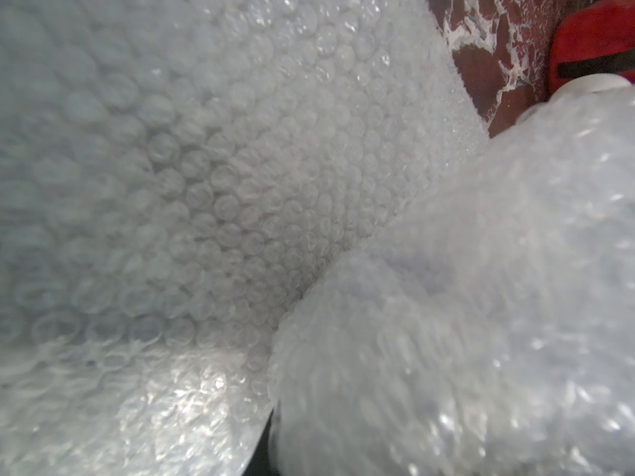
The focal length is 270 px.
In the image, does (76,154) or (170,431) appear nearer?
(76,154)

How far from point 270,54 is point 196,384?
4.87 inches

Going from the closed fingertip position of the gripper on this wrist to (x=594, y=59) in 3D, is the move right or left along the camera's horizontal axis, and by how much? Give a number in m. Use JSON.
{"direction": "right", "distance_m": 0.235}

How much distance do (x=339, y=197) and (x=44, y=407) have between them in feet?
0.405

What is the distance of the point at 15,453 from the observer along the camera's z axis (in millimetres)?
83

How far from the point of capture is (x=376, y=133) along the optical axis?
0.428 ft

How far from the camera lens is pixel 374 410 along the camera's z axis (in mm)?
64

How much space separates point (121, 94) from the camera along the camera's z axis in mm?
77

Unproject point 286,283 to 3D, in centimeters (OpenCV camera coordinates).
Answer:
(-1.4, 1.9, 12.3)

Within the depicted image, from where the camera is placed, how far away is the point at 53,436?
8.7cm

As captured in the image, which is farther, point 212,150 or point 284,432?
point 212,150

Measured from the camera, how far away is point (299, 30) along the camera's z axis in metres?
0.098

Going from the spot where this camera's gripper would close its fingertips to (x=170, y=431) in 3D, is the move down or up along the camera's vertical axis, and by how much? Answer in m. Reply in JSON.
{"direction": "down", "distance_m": 0.023}

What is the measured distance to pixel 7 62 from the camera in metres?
0.066

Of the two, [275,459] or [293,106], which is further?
[293,106]

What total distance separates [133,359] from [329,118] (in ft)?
0.376

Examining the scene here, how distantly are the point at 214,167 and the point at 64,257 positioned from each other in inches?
1.98

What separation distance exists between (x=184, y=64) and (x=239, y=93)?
0.017 meters

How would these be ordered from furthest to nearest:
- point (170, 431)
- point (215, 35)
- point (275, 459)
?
point (170, 431)
point (215, 35)
point (275, 459)

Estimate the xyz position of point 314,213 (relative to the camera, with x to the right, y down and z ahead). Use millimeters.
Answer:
(-1, -10, 118)

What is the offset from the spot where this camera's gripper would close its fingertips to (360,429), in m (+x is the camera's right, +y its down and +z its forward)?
(0.010, -0.004, -0.027)

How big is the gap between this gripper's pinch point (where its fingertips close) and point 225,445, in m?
0.062

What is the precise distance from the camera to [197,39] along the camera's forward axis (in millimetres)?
83

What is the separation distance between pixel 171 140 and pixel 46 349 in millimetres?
72

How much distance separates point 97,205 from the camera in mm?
80

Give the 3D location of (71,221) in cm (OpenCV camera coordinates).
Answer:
(-7.2, -0.4, 7.8)

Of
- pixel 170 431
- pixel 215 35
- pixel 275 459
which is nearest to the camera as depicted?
pixel 275 459
